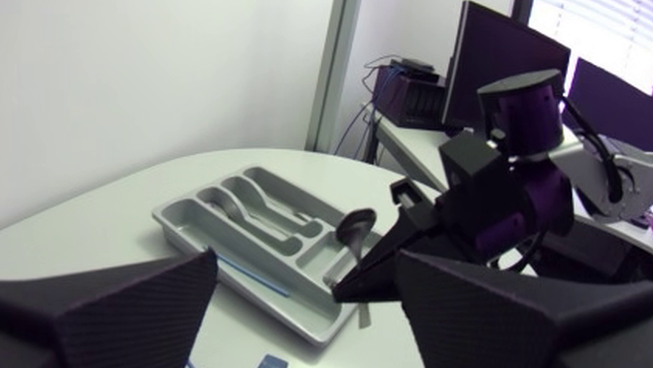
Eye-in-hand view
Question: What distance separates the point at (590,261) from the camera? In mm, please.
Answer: 1931 mm

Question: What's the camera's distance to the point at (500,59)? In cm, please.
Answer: 112.9 cm

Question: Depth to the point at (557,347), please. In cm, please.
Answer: 4.1 cm

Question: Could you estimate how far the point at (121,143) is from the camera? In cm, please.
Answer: 69.1 cm

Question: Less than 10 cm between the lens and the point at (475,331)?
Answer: yes

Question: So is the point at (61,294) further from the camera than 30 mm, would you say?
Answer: yes

